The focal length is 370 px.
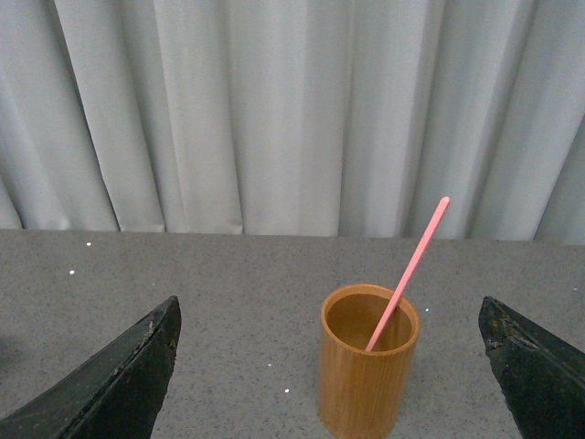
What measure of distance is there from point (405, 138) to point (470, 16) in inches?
7.16

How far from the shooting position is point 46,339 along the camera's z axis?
44.9cm

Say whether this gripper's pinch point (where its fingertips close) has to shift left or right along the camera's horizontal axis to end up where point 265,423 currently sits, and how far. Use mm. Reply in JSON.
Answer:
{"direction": "left", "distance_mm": 35}

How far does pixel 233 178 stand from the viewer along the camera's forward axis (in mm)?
605

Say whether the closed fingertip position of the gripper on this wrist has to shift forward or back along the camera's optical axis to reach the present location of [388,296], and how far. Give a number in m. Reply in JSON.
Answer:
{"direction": "forward", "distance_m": 0.233}

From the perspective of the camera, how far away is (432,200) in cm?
65.5

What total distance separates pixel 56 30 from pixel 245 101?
277 millimetres

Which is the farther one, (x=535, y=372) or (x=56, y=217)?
(x=56, y=217)

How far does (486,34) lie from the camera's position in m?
0.50

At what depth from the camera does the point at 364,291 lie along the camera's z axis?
0.34 metres

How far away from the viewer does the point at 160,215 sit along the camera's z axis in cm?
65.1

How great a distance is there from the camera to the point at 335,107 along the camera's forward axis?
0.54 m

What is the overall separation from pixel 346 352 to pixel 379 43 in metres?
0.43

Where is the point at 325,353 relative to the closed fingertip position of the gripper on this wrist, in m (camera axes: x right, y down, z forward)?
(0.020, 0.088, 0.209)

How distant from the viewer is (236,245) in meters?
0.62

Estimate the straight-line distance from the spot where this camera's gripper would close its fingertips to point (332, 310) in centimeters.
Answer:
23.3

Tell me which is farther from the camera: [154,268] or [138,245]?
[138,245]

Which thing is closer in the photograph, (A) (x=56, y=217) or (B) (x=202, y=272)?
(B) (x=202, y=272)

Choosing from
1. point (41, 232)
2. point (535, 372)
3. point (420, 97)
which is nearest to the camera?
point (535, 372)

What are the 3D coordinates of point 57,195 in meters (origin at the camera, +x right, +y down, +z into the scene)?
(-0.410, -0.050, 0.627)

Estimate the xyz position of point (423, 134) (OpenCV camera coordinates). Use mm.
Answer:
(217, -148, 603)

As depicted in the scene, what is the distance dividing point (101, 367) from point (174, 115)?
51.4cm

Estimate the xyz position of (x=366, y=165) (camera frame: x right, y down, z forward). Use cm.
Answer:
(12.5, -9.9, 61.3)

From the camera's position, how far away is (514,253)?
23.63 inches

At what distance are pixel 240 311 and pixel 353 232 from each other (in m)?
0.28

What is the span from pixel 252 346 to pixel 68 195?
0.44 meters

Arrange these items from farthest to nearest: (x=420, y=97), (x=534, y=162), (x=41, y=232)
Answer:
(x=41, y=232), (x=534, y=162), (x=420, y=97)
